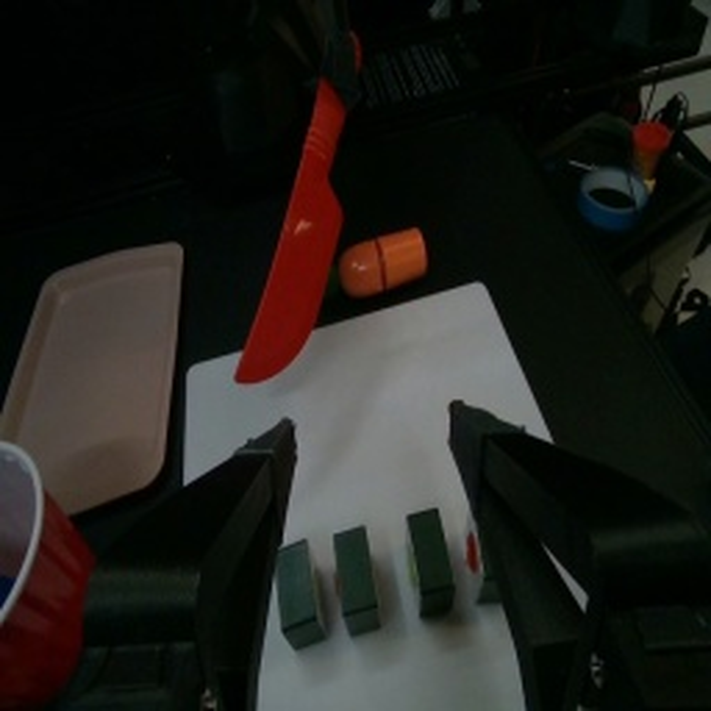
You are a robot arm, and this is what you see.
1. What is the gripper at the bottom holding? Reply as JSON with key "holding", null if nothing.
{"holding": null}
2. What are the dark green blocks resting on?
the white board
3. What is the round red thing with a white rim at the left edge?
It is a red cup with a white inside.
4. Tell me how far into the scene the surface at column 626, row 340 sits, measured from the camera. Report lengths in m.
0.343
